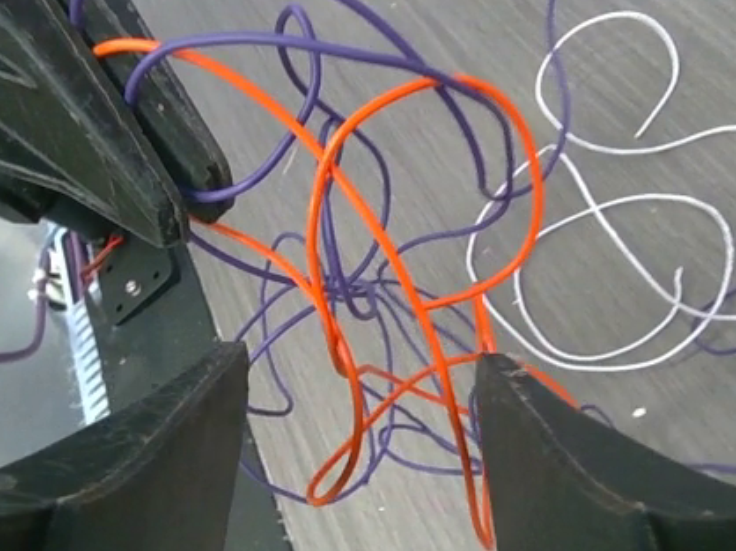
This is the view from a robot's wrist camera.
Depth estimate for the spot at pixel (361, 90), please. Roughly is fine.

18 inches

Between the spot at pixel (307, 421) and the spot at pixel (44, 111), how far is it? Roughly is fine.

11 inches

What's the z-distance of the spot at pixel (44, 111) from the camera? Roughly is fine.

5 inches

